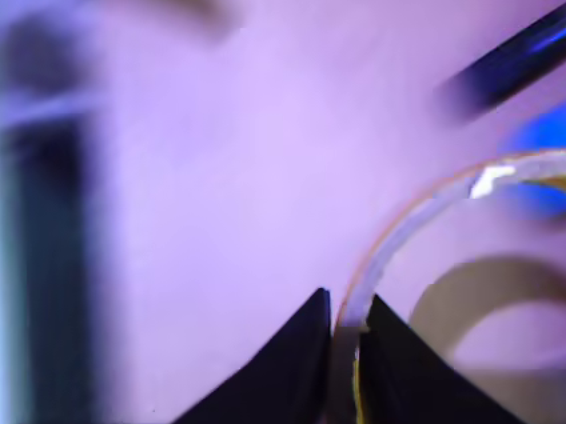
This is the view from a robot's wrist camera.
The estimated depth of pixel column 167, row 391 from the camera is 256 mm.
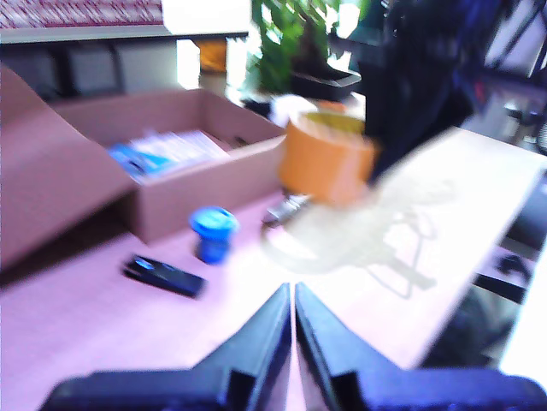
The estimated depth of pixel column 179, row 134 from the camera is 563 mm.
